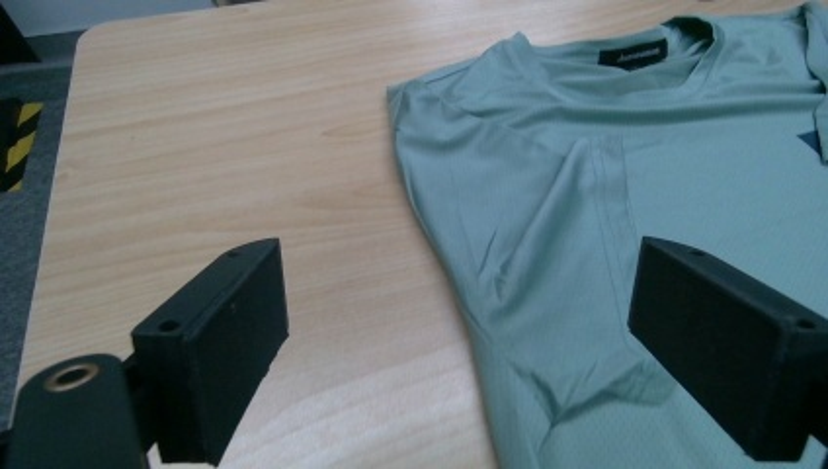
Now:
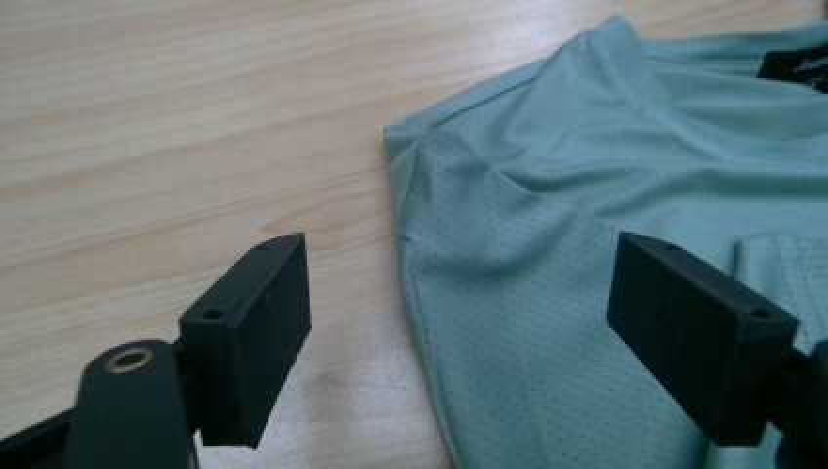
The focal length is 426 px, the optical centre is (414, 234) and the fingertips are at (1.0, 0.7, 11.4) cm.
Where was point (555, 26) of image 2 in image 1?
[489, 39]
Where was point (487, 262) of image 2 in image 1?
[435, 140]
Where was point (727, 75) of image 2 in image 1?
[580, 63]
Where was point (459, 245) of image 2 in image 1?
[423, 132]
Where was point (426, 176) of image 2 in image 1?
[407, 102]
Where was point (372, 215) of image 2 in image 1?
[379, 128]
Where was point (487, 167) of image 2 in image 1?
[438, 99]
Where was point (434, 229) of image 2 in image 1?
[410, 124]
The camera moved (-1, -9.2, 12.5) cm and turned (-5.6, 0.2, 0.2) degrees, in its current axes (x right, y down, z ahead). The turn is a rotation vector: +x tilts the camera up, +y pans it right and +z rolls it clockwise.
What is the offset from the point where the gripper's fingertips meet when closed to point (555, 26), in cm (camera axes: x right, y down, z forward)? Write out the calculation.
In image 1: (489, 39)
Lens distortion: small
Without the rotation = (489, 39) rotated by (5.6, -0.2, -0.2) degrees = (491, -14)
Disparity in x = 491 - 555 = -64 px
Pixels from centre = 491 - 414 = 77 px
Depth = (focal length × move right - pixels from centre × move ahead) / disparity = (426 × (-1) - 77 × 12.5) / (-64) = (-426 - 962.5) / (-64) = -1388.5 / (-64) = 21.7 cm
Right of the camera ≈ 7.3 cm
Down from the camera ≈ -10.7 cm
Offset = (right, down, depth) - fingertips = (7.3, -10.7, 21.7) - (1.0, 0.7, 11.4) = (6.3, -11.4, 10.3) cm
If I closed now, would that point be between the fingertips? no
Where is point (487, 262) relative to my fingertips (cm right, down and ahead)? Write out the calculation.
In image 1: (435, 140)
Lens distortion: small
Without the rotation = (435, 140) rotated by (5.6, -0.2, -0.2) degrees = (434, 95)
Disparity in y = 95 - 262 = -167 px
Pixels from centre = 95 - 234 = -139 px
Depth = (focal length × move down - pixels from centre × move ahead) / disparity = (426 × (-9.2) - (-139) × 12.5) / (-167) = (-3919.2 - (-1737.5)) / (-167) = -2181.7 / (-167) = 13.1 cm
Right of the camera = (x - centre x) × depth / focal length = (487 - 414) × 13.1 / 426 = 2.2 cm
Down from the camera = (y - centre y) × depth / focal length = (262 - 234) × 13.1 / 426 = 0.9 cm
Offset = (right, down, depth) - fingertips = (2.2, 0.9, 13.1) - (1.0, 0.7, 11.4) = (1.2, 0.2, 1.7) cm
If I closed now, would that point be between the fingertips? no
